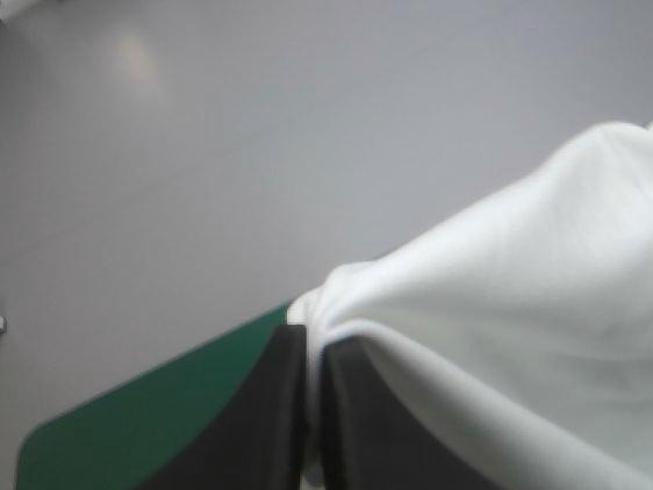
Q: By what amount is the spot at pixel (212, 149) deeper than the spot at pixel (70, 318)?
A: 0.41 m
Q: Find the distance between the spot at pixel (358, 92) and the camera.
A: 2.38 m
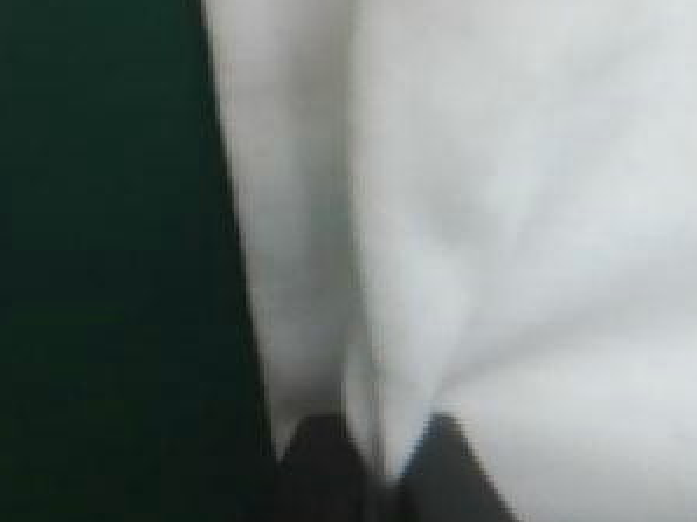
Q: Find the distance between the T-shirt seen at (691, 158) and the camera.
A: 0.12 m
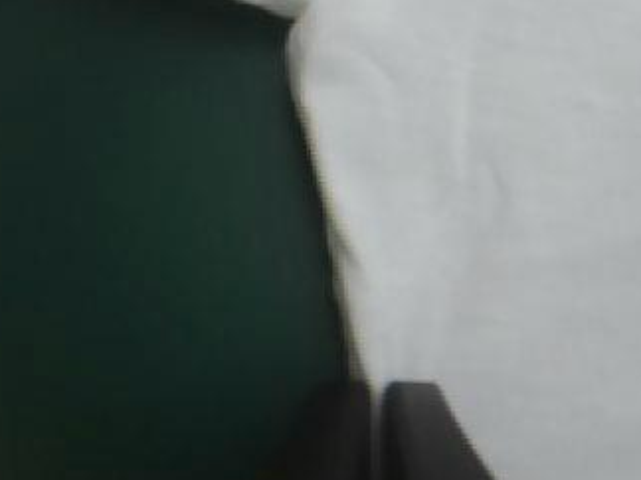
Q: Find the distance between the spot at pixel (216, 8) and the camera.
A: 0.12 m
